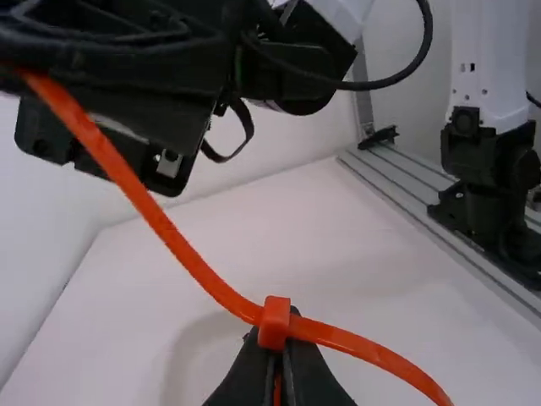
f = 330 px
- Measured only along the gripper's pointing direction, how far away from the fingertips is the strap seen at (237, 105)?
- 4.4 inches.
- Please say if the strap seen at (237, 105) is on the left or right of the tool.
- Looks like left.
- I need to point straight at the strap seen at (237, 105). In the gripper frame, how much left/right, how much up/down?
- It's 0.9 inches to the left and 1.7 inches up in the gripper's frame.
